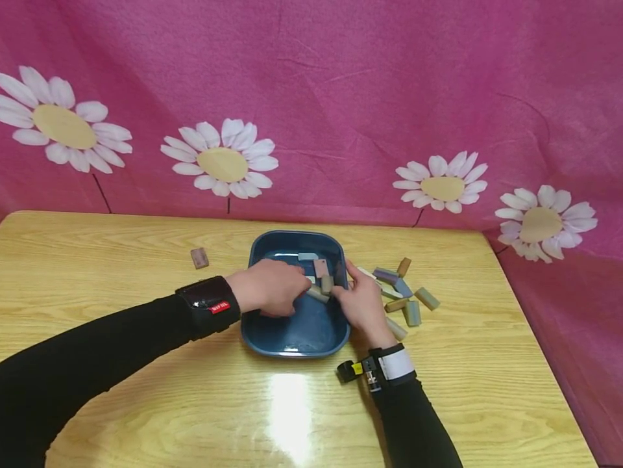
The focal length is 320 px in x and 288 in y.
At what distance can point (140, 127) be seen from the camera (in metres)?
0.473

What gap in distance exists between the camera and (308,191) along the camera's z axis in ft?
2.034

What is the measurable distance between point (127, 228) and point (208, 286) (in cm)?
37.7

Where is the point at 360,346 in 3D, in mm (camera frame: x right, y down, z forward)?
(80, 201, 524)

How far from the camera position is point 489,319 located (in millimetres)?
602

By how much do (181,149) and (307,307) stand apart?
35.4 centimetres

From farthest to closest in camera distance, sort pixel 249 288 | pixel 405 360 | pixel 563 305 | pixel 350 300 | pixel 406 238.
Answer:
pixel 406 238 > pixel 563 305 > pixel 350 300 > pixel 405 360 > pixel 249 288

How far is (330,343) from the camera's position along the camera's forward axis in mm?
536

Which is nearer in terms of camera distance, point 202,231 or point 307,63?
point 307,63

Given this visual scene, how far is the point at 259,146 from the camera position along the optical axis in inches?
20.31

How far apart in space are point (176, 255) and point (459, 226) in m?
0.596

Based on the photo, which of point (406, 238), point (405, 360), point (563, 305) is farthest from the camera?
point (406, 238)

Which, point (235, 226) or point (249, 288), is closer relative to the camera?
point (249, 288)

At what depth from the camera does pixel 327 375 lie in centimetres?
50.4

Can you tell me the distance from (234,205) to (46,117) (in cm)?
31.2

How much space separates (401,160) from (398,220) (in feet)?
0.638

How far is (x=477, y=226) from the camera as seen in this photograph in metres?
0.708

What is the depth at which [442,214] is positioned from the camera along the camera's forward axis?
2.291 feet

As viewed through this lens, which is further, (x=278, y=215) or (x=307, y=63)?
(x=278, y=215)

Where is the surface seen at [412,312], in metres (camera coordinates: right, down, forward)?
(0.177, 0.152, 0.570)

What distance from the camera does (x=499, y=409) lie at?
50.0 cm

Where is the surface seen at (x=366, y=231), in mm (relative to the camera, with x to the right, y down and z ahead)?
(120, -6, 714)

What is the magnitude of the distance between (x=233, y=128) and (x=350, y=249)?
0.348 metres
